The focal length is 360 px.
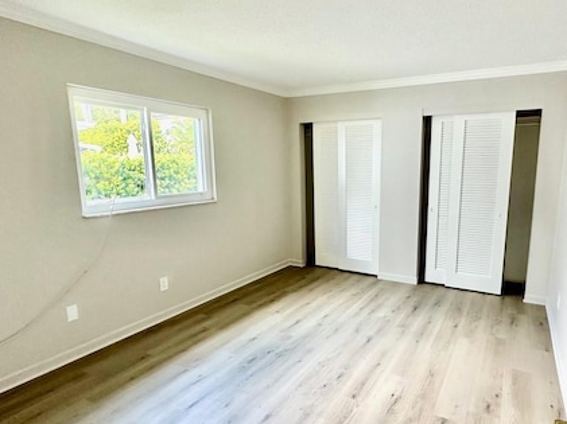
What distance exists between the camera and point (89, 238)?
2.94m

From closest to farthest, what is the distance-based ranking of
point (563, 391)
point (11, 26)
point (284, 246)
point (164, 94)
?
point (563, 391), point (11, 26), point (164, 94), point (284, 246)

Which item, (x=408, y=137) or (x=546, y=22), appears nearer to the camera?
(x=546, y=22)

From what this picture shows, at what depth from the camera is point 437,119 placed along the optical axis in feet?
12.3

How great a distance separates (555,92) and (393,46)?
5.62 ft

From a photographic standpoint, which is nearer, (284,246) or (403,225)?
(403,225)

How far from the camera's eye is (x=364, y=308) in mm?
3469

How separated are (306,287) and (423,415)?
2.35 meters

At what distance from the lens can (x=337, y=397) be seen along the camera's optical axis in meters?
2.16

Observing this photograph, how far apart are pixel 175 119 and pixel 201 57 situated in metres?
0.61

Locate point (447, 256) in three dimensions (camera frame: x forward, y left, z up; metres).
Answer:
(3.83, -1.91, -0.52)

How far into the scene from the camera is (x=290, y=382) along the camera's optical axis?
236 centimetres

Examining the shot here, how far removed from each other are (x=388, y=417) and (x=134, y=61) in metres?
3.22

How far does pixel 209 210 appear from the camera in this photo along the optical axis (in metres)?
3.85

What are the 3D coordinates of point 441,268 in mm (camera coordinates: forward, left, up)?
(3917, -1874, -671)

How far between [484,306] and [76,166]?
3.75 metres

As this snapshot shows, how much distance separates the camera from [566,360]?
1960 mm

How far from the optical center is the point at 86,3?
7.75 ft

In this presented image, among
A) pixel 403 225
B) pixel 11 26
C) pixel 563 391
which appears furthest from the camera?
pixel 403 225

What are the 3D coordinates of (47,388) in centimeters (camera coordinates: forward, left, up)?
(256, 149, -116)

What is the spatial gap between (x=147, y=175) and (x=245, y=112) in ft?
4.63

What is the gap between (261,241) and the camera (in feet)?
15.0

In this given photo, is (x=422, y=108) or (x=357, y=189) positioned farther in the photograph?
(x=357, y=189)
